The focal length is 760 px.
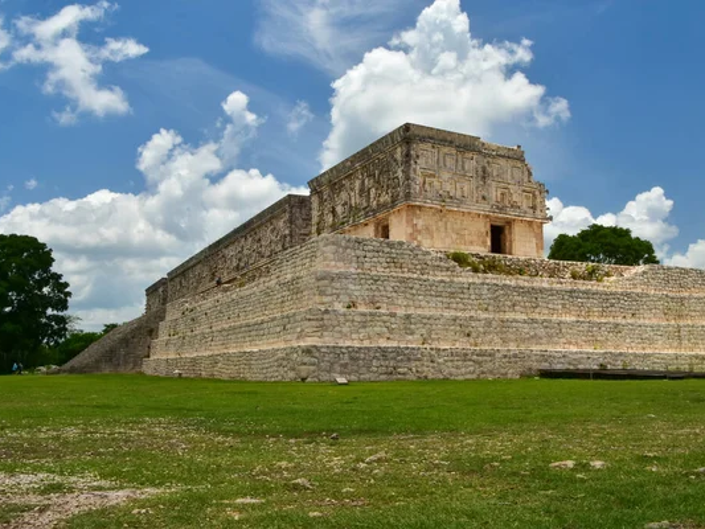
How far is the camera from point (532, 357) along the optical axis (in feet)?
79.2

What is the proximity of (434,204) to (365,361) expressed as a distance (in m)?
9.16

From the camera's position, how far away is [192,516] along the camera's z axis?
559 cm

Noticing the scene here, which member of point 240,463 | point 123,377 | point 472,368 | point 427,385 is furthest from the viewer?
point 123,377

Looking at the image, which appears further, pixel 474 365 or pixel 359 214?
pixel 359 214

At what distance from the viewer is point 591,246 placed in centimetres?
5605

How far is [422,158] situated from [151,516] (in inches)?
944

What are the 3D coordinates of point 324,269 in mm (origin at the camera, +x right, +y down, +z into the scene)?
(-817, 136, 22410)

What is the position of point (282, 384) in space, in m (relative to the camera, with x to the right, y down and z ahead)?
(-1.85, 3.16, 20.09)

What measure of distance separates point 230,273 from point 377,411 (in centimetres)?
3303

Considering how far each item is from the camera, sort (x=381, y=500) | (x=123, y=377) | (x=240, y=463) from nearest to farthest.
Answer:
1. (x=381, y=500)
2. (x=240, y=463)
3. (x=123, y=377)

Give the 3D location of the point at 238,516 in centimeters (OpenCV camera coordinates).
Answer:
(-83, 183, 554)

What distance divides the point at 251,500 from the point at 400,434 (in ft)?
15.0

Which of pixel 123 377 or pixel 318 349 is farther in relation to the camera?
pixel 123 377

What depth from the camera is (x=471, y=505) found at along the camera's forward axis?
18.6 ft

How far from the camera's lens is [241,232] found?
44.1 meters

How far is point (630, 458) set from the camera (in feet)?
24.6

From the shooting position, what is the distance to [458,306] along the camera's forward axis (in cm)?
2413

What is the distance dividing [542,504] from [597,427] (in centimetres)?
500

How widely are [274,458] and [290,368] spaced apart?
518 inches

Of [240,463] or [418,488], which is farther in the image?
[240,463]

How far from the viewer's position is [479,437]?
974 cm

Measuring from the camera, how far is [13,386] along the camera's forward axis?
22.0m
